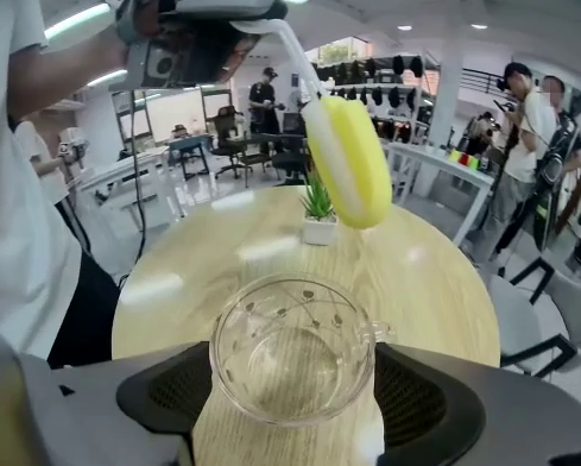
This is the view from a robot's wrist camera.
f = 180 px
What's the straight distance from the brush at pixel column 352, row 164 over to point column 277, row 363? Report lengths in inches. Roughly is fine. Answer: 6 inches
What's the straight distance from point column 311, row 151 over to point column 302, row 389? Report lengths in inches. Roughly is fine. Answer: 8 inches
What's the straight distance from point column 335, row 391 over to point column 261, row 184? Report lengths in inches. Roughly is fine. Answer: 104 inches
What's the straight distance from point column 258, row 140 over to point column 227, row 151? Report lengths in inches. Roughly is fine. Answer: 28 inches
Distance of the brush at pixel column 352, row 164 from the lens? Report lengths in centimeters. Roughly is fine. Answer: 10 centimeters
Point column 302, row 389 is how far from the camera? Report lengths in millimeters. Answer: 123 millimeters
